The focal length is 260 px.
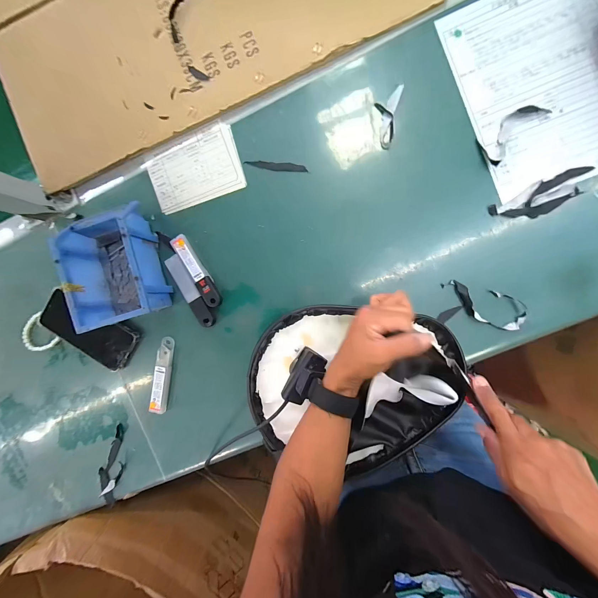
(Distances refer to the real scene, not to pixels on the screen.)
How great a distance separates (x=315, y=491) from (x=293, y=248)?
316 millimetres

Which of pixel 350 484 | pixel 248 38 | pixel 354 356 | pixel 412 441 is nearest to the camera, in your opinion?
pixel 354 356

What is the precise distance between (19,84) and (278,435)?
0.687m

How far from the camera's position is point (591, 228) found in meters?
0.376

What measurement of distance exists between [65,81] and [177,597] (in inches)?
35.54

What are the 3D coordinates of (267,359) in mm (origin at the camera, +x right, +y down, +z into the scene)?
(-45, 88, 376)

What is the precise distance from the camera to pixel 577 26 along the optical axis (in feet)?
1.184

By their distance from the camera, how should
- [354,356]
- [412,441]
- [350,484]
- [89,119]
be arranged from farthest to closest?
[89,119]
[350,484]
[412,441]
[354,356]

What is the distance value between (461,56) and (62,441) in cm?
90.9

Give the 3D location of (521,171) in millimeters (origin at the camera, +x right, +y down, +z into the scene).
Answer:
(322, -186, 374)

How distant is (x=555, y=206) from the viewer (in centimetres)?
36.8

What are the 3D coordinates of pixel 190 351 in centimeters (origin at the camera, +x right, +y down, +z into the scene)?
(-18.5, 8.9, 43.7)

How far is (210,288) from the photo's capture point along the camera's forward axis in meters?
0.417

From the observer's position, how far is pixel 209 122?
411 millimetres

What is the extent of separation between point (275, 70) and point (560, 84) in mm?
412

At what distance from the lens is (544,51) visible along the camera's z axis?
36.6 cm

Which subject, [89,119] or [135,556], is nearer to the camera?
[135,556]

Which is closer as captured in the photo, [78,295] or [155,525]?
[78,295]

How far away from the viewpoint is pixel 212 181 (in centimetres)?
41.4

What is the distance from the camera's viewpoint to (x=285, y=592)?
0.698ft

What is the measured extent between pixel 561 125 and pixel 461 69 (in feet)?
0.535

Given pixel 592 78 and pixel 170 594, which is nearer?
pixel 592 78

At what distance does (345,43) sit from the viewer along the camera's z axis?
385 mm
